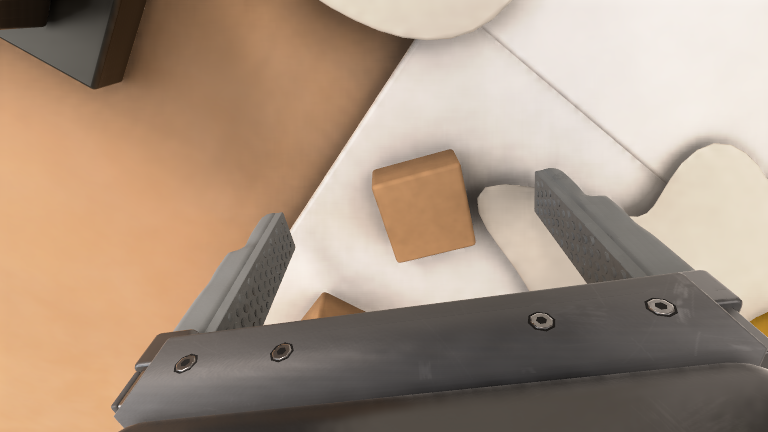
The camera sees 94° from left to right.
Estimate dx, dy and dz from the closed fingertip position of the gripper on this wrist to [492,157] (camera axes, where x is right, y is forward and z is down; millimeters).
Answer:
(41, 8, -26)

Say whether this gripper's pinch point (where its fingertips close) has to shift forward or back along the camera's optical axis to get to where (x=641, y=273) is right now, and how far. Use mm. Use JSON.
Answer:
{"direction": "back", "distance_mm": 73}

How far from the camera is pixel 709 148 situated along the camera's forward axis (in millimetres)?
160

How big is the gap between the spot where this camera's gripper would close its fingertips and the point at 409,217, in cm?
0.4

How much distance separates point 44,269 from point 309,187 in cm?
17.8

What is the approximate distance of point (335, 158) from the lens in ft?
0.62

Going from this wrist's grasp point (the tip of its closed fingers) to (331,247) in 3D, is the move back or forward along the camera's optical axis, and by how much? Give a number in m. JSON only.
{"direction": "forward", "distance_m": 0.034}

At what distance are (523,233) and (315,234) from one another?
0.348 feet

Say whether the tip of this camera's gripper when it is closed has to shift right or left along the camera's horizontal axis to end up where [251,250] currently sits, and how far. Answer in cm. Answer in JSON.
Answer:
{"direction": "left", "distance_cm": 6.1}

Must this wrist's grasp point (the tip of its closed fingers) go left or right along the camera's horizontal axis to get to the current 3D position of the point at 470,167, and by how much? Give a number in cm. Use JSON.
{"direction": "right", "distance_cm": 3.1}

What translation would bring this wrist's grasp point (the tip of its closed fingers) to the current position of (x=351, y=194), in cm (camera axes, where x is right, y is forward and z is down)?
(-2.7, 1.7, -0.9)

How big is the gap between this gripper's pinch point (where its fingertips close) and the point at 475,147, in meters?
0.04

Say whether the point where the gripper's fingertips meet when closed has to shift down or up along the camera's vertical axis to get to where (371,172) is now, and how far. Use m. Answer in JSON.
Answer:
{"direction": "up", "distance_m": 0.019}

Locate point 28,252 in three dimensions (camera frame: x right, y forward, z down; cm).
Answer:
(-21.3, 21.8, 2.2)

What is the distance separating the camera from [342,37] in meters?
0.16

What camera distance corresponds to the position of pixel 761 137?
16.5 cm

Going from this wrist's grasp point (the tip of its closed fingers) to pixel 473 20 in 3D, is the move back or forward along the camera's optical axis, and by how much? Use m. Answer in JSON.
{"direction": "back", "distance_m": 0.032}

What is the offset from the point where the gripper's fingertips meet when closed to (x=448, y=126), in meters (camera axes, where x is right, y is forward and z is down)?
(0.018, 0.000, -0.038)

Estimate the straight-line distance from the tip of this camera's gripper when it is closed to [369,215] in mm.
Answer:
30

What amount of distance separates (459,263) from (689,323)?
0.467 feet
